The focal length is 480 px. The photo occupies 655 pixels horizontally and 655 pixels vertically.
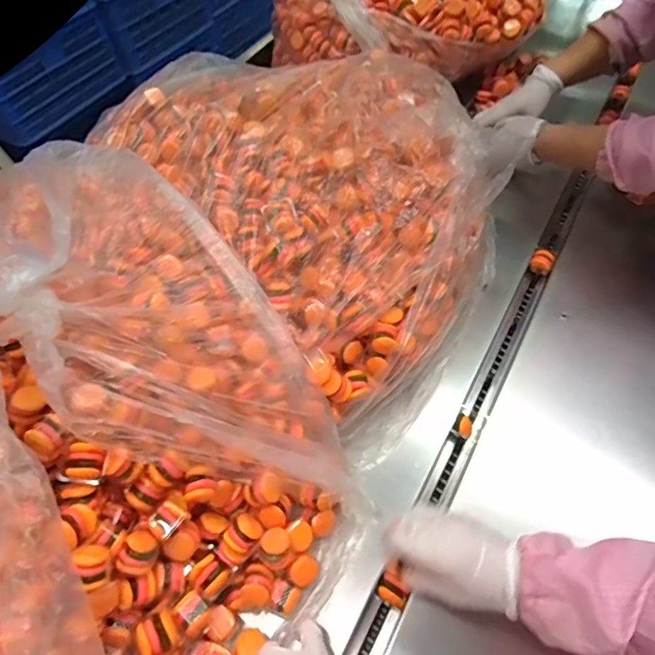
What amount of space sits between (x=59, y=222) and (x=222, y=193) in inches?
7.49

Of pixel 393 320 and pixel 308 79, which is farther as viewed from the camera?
pixel 308 79

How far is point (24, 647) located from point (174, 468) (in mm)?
164

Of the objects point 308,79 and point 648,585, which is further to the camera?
point 308,79

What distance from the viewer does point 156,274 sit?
51.8cm

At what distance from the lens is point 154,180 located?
565mm

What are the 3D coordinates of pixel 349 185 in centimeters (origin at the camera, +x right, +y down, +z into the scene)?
(2.7, -17.3, 58.9)

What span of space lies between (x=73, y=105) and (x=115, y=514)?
2.020 m

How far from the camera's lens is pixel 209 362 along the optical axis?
485 mm

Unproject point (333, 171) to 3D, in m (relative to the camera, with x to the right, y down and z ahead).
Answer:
(0.008, -0.196, 0.609)

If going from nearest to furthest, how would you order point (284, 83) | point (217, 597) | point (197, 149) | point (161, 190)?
point (217, 597), point (161, 190), point (197, 149), point (284, 83)

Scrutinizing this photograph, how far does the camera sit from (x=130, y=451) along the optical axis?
1.420ft

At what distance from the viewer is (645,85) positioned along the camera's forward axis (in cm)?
100.4

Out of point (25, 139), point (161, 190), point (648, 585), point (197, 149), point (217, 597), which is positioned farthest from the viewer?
point (25, 139)

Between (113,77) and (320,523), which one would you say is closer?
(320,523)

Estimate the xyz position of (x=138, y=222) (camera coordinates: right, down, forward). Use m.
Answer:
(-0.208, -0.115, 0.531)

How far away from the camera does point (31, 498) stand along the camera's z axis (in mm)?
374

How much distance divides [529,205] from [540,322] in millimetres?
290

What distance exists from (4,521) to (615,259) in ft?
2.664

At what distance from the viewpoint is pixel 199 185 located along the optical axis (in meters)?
0.622

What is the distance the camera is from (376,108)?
681mm

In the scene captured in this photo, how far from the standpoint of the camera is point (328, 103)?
0.688m

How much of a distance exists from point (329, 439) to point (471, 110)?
752 mm
